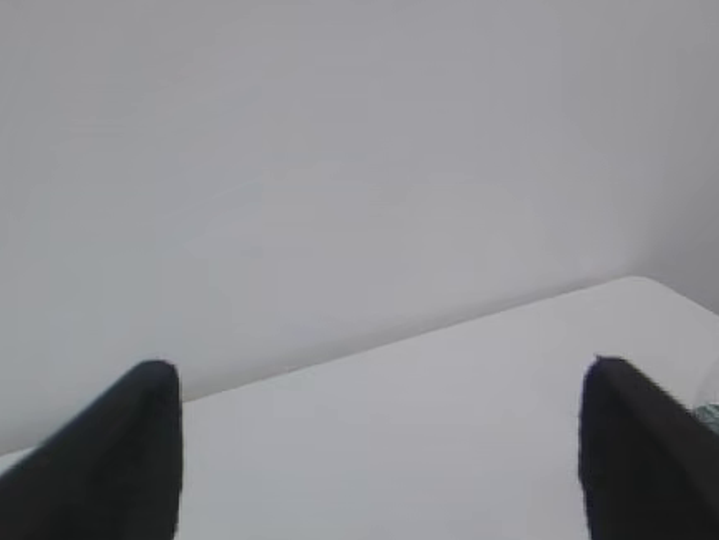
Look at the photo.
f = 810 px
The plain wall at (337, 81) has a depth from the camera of 62.7 cm.
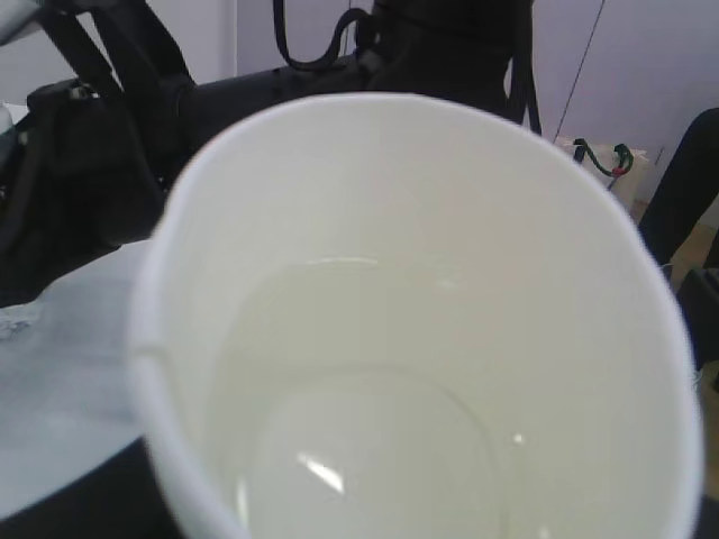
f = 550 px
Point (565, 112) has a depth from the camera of 238.1 cm.
